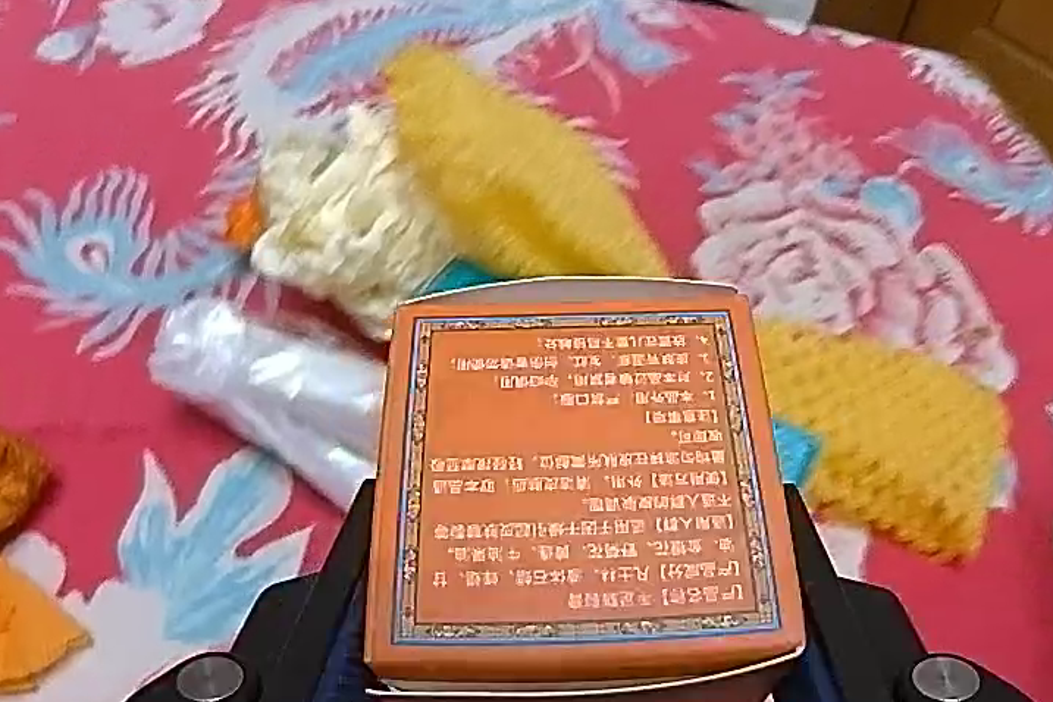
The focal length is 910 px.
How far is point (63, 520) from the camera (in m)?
0.183
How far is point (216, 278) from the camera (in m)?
0.253
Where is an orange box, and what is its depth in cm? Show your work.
Pixel: (579, 514)
Opposite edges: (373, 519), (784, 519)
Size in pixels = 784 − 373 = 411 px
Real size ≈ 4.3 cm
Distance = focal length × real size ÷ size in pixels = 910 × 4.3 ÷ 411 = 9.5 cm
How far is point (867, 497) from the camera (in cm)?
21.7
